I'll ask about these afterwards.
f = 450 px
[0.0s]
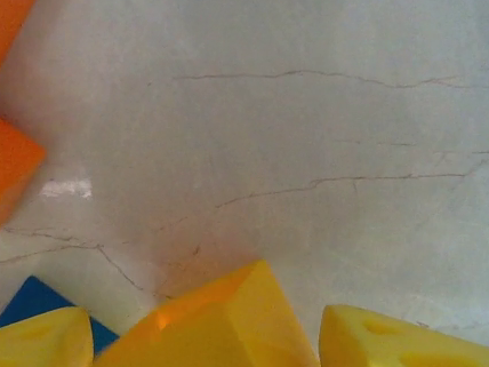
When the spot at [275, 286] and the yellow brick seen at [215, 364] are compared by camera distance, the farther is the spot at [275, 286].
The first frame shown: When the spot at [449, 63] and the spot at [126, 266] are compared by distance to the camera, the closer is the spot at [449, 63].
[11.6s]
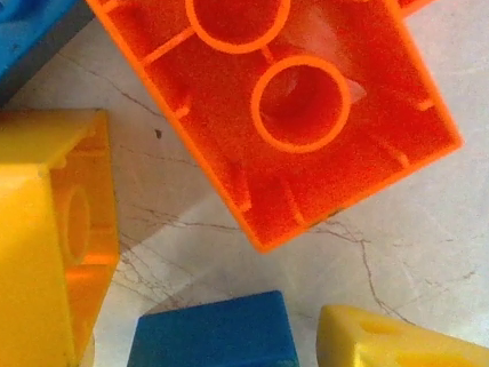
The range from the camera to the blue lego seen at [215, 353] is 8.3cm.
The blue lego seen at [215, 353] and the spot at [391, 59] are 5.8cm apart.
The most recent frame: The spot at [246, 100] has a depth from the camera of 7.6cm.
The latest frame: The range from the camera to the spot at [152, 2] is 6.9cm.
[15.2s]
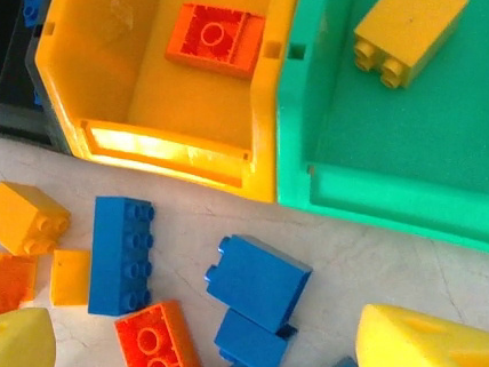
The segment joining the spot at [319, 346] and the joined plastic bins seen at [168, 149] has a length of 12.4cm.
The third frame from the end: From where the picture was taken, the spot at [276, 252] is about 10.3cm away.
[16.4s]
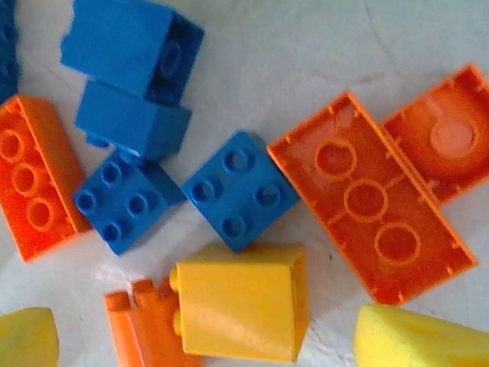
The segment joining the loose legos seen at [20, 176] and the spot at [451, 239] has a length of 16.2cm.
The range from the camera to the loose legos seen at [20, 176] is 18.1cm.
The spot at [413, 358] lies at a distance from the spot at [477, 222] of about 9.8cm.
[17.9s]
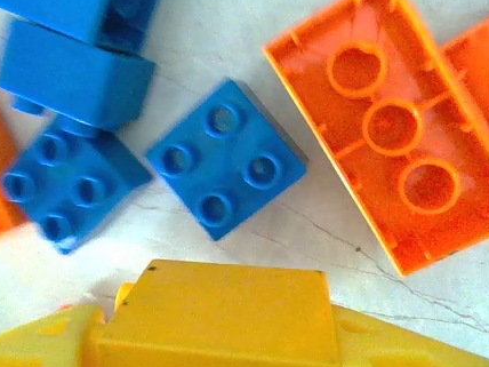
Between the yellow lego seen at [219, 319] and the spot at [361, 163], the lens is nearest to the yellow lego seen at [219, 319].
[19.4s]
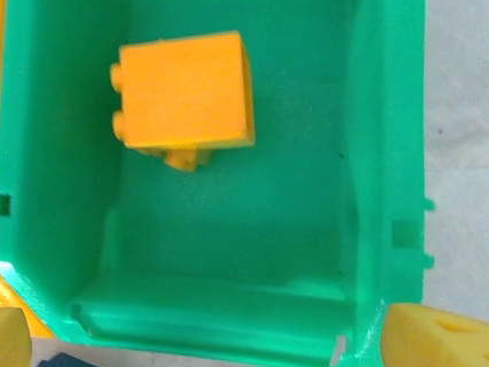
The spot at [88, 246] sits 17.3cm from the camera.
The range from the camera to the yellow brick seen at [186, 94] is 13.4cm.
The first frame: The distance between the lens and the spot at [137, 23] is 8.1cm.
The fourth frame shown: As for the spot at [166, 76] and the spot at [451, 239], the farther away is the spot at [166, 76].
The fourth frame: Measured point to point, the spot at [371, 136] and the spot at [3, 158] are 14.6cm apart.
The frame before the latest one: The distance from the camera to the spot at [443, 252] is 10.7cm.
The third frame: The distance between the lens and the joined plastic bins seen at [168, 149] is 22.3cm.
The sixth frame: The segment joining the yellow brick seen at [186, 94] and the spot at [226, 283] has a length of 8.9cm.
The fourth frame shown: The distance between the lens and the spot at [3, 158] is 18.1cm.
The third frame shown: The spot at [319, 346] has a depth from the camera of 23.5cm.
